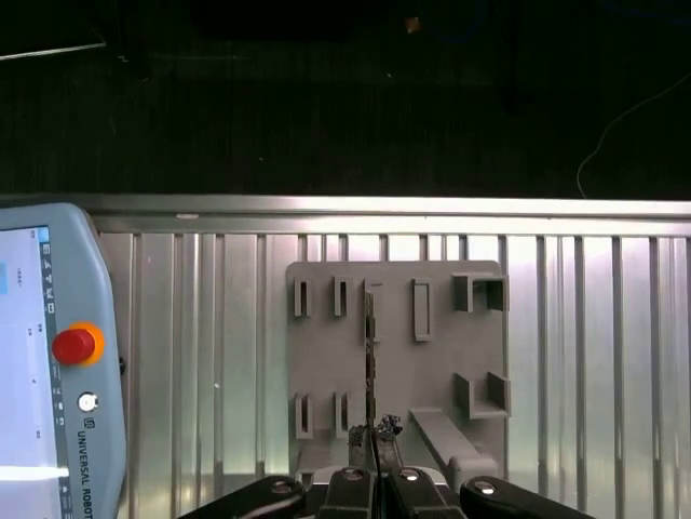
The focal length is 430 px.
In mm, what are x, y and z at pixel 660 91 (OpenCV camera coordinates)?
(955, -525, 1278)

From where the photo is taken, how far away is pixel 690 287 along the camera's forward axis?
1.425 ft

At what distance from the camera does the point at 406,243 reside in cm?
41.9

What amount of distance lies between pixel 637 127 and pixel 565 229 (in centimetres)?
113.7

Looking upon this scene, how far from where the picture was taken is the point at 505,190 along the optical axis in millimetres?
1244

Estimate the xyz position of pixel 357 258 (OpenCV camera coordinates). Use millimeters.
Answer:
(13, -6, 415)

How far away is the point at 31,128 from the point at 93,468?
1.187 meters

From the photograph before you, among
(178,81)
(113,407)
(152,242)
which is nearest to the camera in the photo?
(113,407)

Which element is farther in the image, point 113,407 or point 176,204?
point 176,204

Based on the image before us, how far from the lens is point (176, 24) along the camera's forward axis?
120.4 cm

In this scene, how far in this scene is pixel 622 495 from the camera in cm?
42.4

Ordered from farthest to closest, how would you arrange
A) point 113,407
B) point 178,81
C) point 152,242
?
point 178,81 → point 152,242 → point 113,407

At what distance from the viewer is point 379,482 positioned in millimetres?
124

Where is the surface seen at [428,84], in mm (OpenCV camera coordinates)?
(244, -525, 1240)

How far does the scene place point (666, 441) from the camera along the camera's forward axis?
42.8 centimetres

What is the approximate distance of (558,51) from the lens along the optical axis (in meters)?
1.260

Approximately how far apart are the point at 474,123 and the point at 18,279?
117.8cm

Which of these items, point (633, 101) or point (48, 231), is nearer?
point (48, 231)

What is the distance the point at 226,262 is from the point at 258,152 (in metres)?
0.868

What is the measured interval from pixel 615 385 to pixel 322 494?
426 millimetres

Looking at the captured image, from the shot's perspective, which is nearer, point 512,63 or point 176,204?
point 176,204

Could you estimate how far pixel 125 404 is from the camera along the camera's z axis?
0.403m

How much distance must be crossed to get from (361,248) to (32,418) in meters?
0.326
